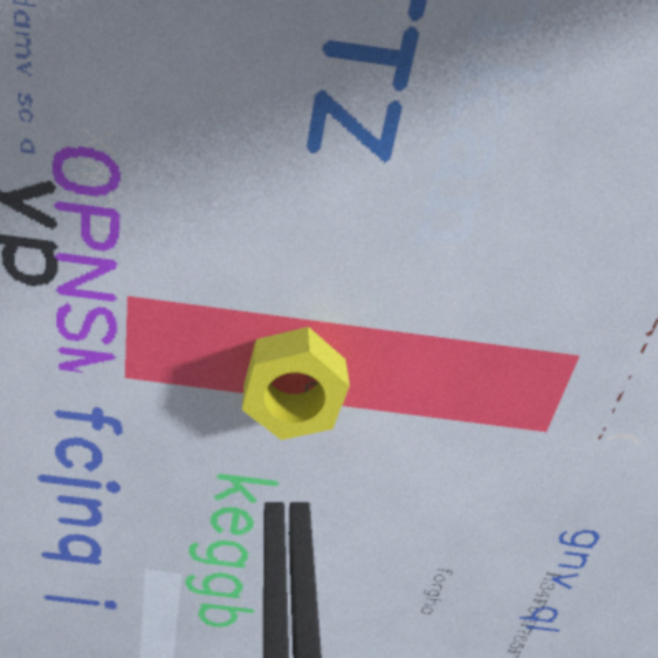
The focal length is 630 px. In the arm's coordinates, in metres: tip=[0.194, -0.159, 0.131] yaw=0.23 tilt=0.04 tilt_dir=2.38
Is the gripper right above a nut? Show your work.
Nut: pixel (299, 406)
Spot straight below the gripper: (286, 371)
Error right in the picture ≈ 0.003 m
Error up in the picture ≈ -0.008 m
Picture right, in the arm's axes = (cos(yaw), sin(yaw)) = (cos(0.23), sin(0.23)) = (0.974, 0.228)
Picture up, in the arm's axes = (-sin(yaw), cos(yaw)) = (-0.228, 0.974)
Move = error right * picture right + error up * picture up = 0.003 * (0.974, 0.228) + (-0.008) * (-0.228, 0.974) = (0.005, -0.007) m
Target = tip + move = (0.194, -0.159) + (0.005, -0.007) = (0.199, -0.166) m
Length of the move = sqrt(0.005^2 + (-0.007)^2) = 0.009 m
Lined up (within 0.02 m)? 0.009 < 0.02, so yes
